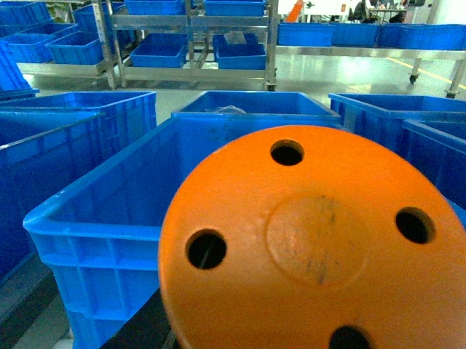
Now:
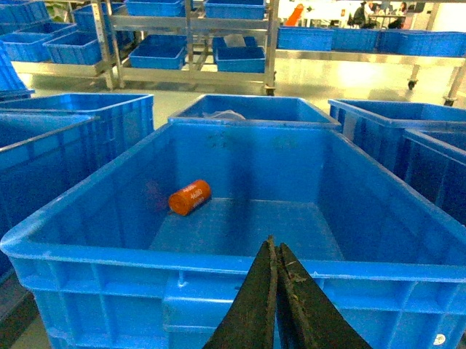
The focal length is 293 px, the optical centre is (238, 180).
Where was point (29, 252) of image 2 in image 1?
[50, 229]
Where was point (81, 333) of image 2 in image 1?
[97, 307]
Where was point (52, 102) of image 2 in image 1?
[57, 101]
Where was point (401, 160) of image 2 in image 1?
[400, 148]
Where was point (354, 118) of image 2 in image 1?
[354, 111]
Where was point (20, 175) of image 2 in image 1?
[32, 168]
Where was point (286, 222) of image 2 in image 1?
hidden
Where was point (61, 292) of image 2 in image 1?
[79, 267]
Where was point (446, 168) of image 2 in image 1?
[444, 155]
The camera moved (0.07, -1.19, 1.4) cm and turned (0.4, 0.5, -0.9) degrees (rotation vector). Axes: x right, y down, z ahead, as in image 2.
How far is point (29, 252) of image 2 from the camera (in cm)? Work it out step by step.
Match in image 1: (50, 229)
Lens distortion: small
With the camera's turn undone = (50, 229) rotated by (-0.4, -0.5, 0.9) degrees = (45, 228)
Disparity in y = 228 − 252 = -24 px
Pixels from centre = 228 − 180 = 48 px
Depth = (focal length × move down − pixels from centre × move ahead) ÷ disparity = (293 × (-1.19) − 48 × 1.4) ÷ (-24) = (-348.67 − 67.2) ÷ (-24) = -415.87 ÷ (-24) = 17.3 cm
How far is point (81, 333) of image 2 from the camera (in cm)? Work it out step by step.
Match in image 1: (97, 307)
Lens distortion: small
With the camera's turn undone = (97, 307) rotated by (-0.4, -0.5, 0.9) degrees = (91, 308)
Disparity in y = 308 − 333 = -25 px
Pixels from centre = 308 − 180 = 128 px
Depth = (focal length × move down − pixels from centre × move ahead) ÷ disparity = (293 × (-1.19) − 128 × 1.4) ÷ (-25) = (-348.67 − 179.2) ÷ (-25) = -527.87 ÷ (-25) = 21.1 cm
